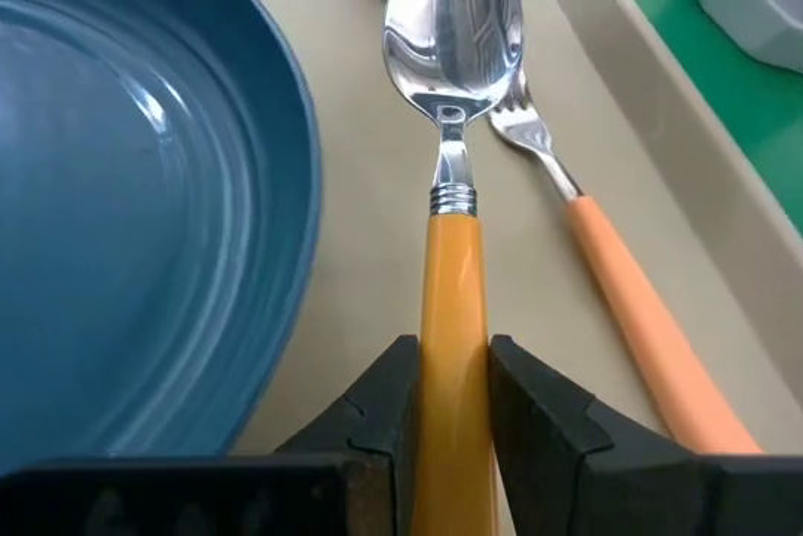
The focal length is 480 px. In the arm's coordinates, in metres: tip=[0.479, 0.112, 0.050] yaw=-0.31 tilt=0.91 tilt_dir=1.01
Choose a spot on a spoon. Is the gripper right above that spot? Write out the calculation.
Spoon: pixel (452, 224)
Where the gripper would land: (453, 356)
Error right in the picture: about -0.004 m
Error up in the picture: about 0.028 m
Picture right, in the arm's axes = (cos(yaw), sin(yaw)) = (cos(-0.31), sin(-0.31)) = (0.952, -0.305)
Picture up, in the arm's axes = (-sin(yaw), cos(yaw)) = (0.305, 0.952)
Move = error right * picture right + error up * picture up = -0.004 * (0.952, -0.305) + 0.028 * (0.305, 0.952) = (0.005, 0.028) m
Goal = tip + move = (0.479, 0.112) + (0.005, 0.028) = (0.484, 0.140) m
Distance to move = sqrt(0.005^2 + 0.028^2) = 0.028 m
Lined up (within 0.02 m)? 0.028 >= 0.02, so no
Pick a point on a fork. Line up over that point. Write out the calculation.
Fork: pixel (628, 304)
Where the gripper would land: (453, 356)
Error right in the picture: about 0.072 m
Error up in the picture: about 0.034 m
Picture right, in the arm's axes = (cos(yaw), sin(yaw)) = (cos(-0.31), sin(-0.31)) = (0.952, -0.305)
Picture up, in the arm's axes = (-sin(yaw), cos(yaw)) = (0.305, 0.952)
Move = error right * picture right + error up * picture up = 0.072 * (0.952, -0.305) + 0.034 * (0.305, 0.952) = (0.079, 0.010) m
Goal = tip + move = (0.479, 0.112) + (0.079, 0.010) = (0.558, 0.122) m
Distance to move = sqrt(0.079^2 + 0.010^2) = 0.080 m
Lined up before moving (within 0.02 m)? 0.080 >= 0.02, so no
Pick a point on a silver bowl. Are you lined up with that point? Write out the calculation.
Silver bowl: pixel (452, 43)
Where the gripper would land: (453, 356)
Error right in the picture: about -0.003 m
Error up in the picture: about 0.086 m
Picture right, in the arm's axes = (cos(yaw), sin(yaw)) = (cos(-0.31), sin(-0.31)) = (0.952, -0.305)
Picture up, in the arm's axes = (-sin(yaw), cos(yaw)) = (0.305, 0.952)
Move = error right * picture right + error up * picture up = -0.003 * (0.952, -0.305) + 0.086 * (0.305, 0.952) = (0.023, 0.083) m
Goal = tip + move = (0.479, 0.112) + (0.023, 0.083) = (0.502, 0.195) m
Distance to move = sqrt(0.023^2 + 0.083^2) = 0.086 m
Lined up (within 0.02 m)? 0.086 >= 0.02, so no
